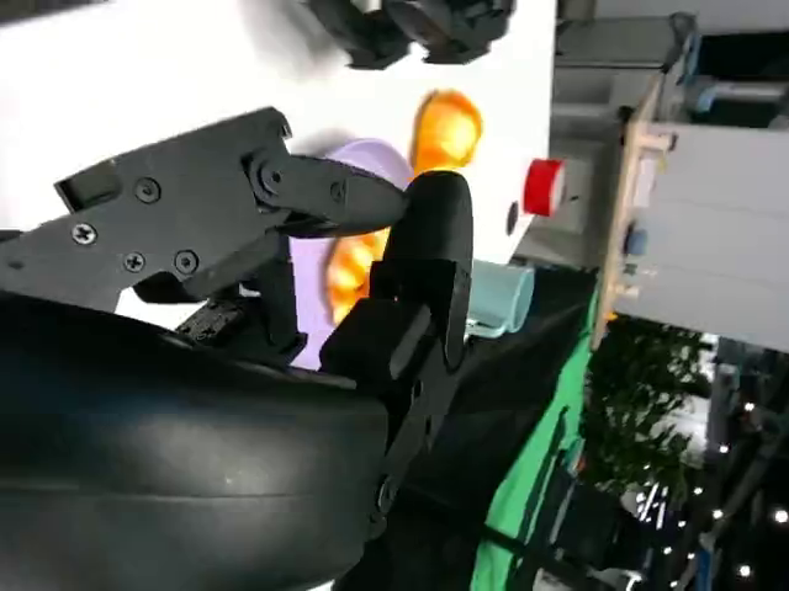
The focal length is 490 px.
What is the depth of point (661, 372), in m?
4.126
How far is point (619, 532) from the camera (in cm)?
310.0
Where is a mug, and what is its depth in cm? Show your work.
Location: (502, 288)
Endpoints: (494, 337), (504, 265)
Apparent span = √((504 − 494)² + (337 − 265)²) = 73 px
Real span ≈ 8.8 cm
Depth = focal length × real span ÷ apparent span = 490 × 8.8 ÷ 73 = 59.1 cm
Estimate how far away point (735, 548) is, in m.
4.720
